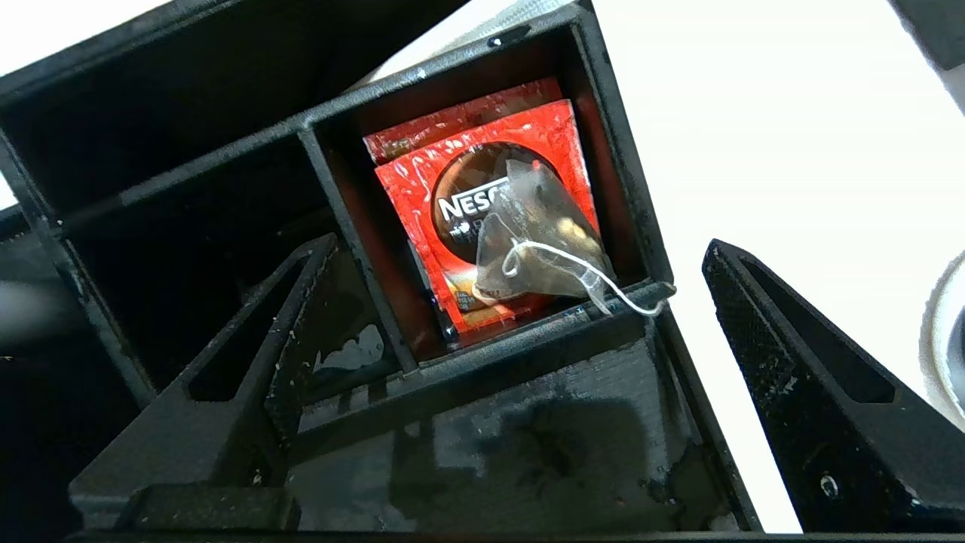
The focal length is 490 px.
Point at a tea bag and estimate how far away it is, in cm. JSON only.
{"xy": [540, 241], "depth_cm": 15.4}
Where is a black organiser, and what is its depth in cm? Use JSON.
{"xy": [483, 355], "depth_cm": 14.6}
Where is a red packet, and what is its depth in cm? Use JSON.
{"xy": [460, 195], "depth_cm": 16.1}
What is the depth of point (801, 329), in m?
0.096
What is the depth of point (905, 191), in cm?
20.1
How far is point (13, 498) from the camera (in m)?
0.119
